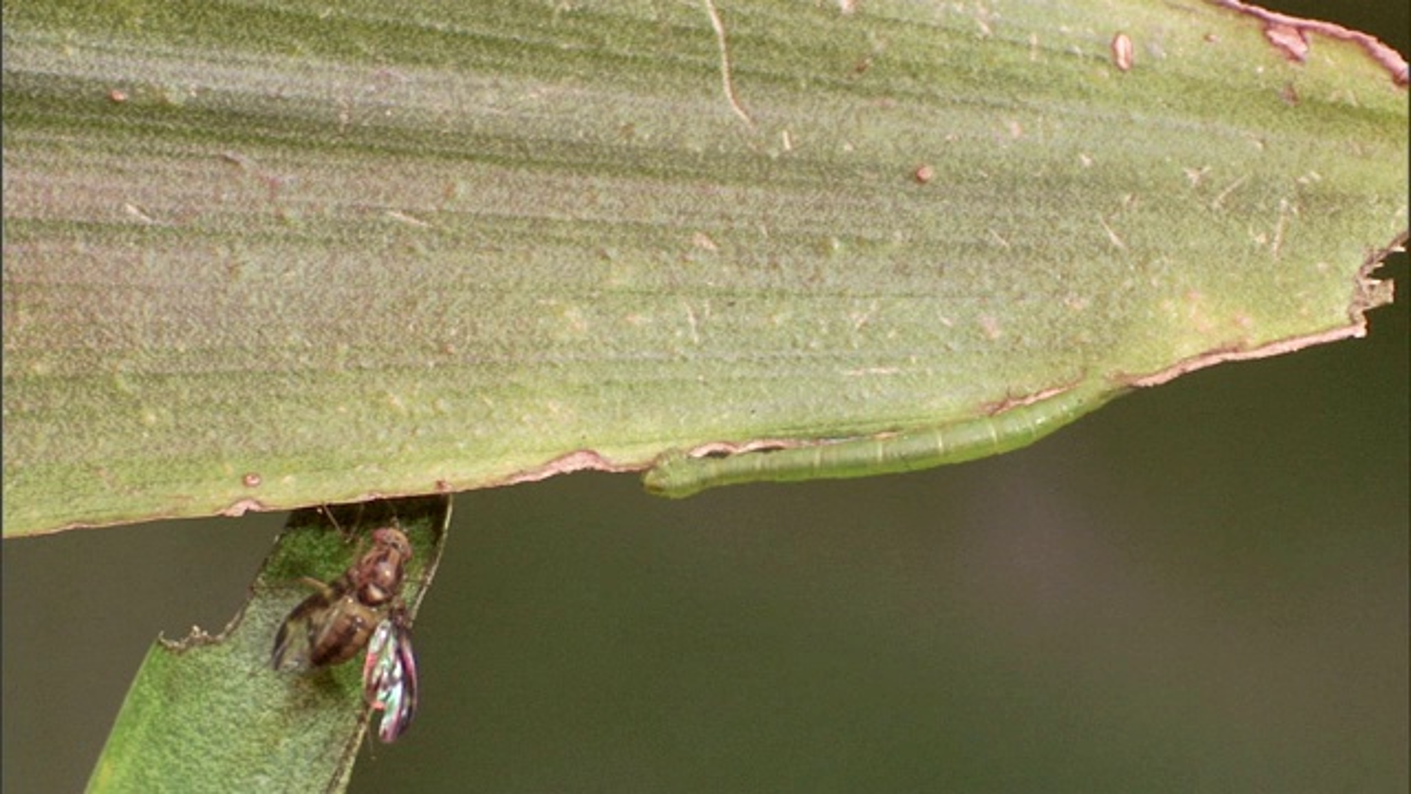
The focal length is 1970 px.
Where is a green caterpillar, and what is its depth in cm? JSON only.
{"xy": [880, 446], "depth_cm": 6.2}
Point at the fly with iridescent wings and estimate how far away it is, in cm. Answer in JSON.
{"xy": [360, 629], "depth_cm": 6.1}
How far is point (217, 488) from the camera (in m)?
0.058
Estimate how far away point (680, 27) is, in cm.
5.9
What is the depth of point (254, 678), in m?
0.062
